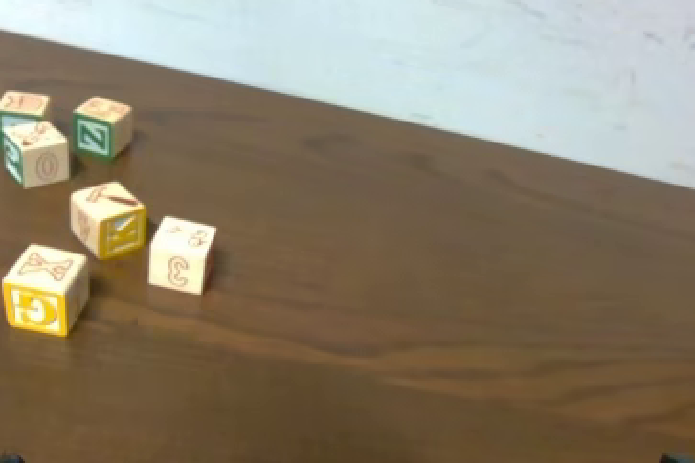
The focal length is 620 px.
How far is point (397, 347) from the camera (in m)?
0.354
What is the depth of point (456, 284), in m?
0.415
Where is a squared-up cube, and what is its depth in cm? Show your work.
Pixel: (44, 286)
Opposite edges: (3, 281), (87, 299)
Size in the image = √((87 - 3)² + (299 - 281)²) = 86 px
True size ≈ 4.0 cm
Depth = focal length × true size / size in the image = 620 × 4.0 / 86 = 28.8 cm
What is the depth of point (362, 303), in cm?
37.8
